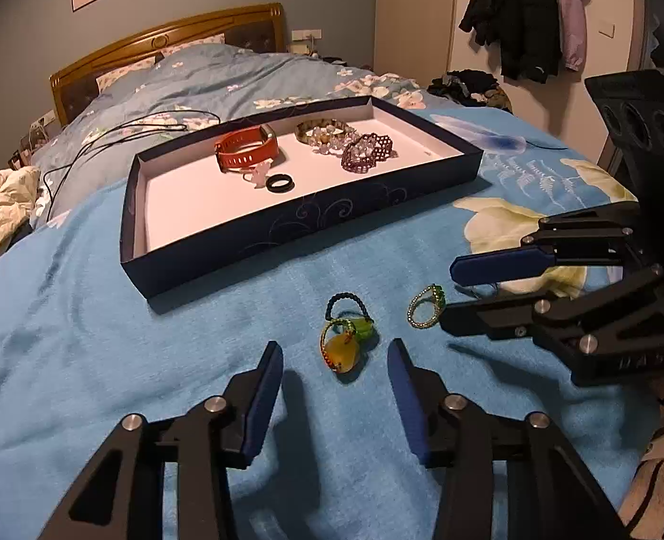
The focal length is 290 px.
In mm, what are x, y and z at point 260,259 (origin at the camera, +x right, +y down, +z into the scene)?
(-44, -7, 179)

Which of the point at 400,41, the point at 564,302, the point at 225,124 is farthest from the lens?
the point at 400,41

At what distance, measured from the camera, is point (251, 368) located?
0.430 feet

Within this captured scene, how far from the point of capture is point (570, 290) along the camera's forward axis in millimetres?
159

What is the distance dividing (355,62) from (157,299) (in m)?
2.759

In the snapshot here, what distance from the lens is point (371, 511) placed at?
0.282 ft

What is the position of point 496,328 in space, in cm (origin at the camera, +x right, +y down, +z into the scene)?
(6.8, 2.4, 10.6)

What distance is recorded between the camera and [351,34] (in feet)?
6.322

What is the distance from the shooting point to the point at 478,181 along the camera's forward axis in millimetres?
250

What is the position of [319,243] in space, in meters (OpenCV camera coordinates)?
(-0.008, -0.017, 0.189)

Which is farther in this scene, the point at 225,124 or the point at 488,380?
the point at 225,124

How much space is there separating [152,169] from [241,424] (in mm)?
291

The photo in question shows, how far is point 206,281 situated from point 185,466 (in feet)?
0.429

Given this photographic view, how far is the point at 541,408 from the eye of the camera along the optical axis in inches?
4.29

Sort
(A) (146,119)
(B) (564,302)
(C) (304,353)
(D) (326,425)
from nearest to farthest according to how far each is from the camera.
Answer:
(B) (564,302) < (D) (326,425) < (C) (304,353) < (A) (146,119)

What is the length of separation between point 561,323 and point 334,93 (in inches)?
34.12

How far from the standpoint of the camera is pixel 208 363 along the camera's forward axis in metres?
0.131

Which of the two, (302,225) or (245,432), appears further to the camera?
(302,225)

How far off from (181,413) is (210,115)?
86.4 centimetres

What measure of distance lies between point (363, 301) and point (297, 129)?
0.747 feet

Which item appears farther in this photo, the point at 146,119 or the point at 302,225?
the point at 146,119

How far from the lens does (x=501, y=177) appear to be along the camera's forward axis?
0.260 m

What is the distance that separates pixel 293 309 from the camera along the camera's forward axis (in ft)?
0.506
